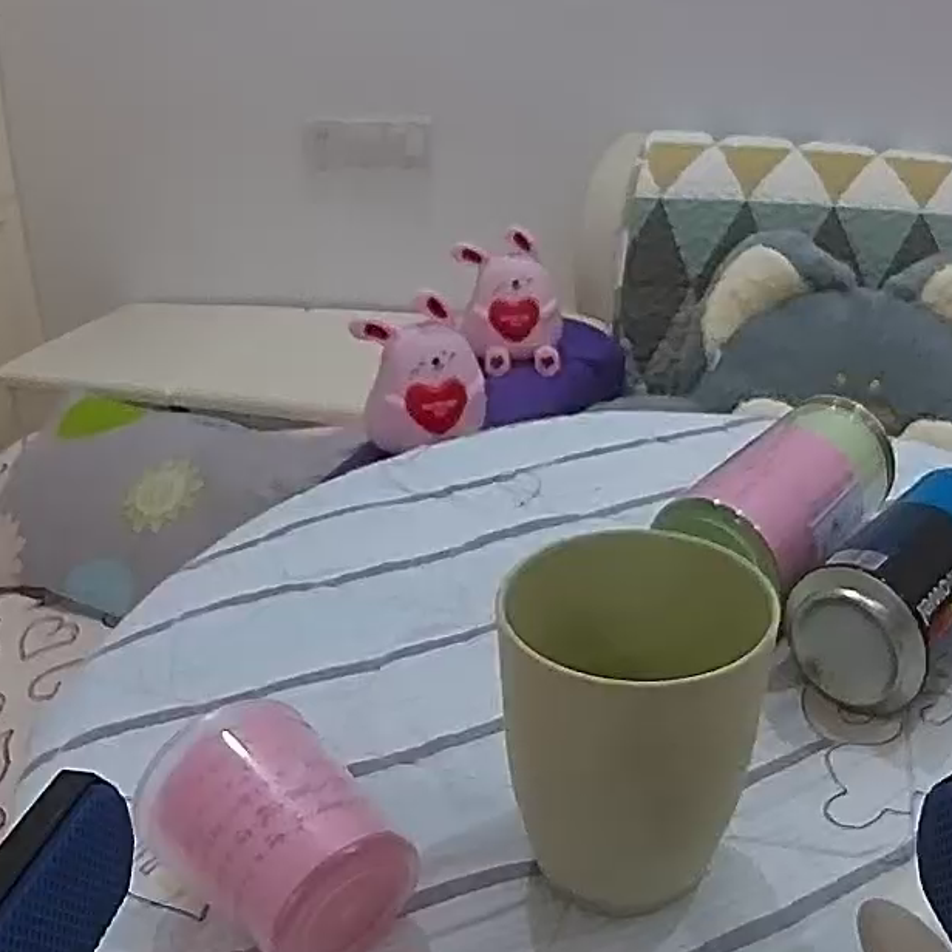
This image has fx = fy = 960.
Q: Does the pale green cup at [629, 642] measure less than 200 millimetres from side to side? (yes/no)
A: yes
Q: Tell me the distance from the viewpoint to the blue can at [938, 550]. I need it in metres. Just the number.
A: 0.348
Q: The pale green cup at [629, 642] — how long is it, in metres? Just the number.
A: 0.119
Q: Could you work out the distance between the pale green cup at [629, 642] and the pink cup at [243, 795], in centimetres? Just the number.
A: 12.9
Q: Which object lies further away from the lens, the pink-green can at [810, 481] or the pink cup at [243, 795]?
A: pink-green can
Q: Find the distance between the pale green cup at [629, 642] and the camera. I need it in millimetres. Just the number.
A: 300
